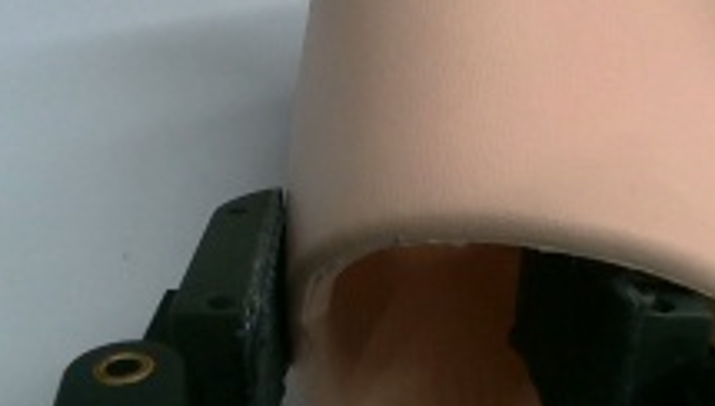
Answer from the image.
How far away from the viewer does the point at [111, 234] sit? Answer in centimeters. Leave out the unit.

15.8

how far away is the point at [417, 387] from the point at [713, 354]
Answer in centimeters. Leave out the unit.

5.4

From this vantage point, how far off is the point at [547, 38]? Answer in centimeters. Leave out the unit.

9.1

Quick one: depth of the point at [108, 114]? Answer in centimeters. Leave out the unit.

18.2

